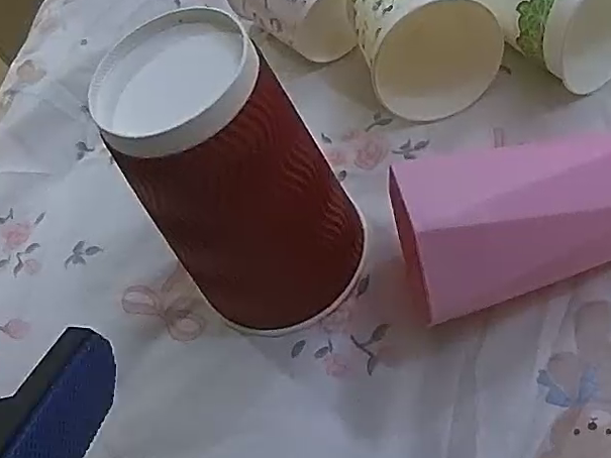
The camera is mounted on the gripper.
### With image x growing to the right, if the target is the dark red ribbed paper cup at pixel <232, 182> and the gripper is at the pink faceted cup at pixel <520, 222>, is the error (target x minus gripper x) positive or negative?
Negative

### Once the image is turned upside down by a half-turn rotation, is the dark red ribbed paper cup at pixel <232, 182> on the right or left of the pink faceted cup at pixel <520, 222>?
Right

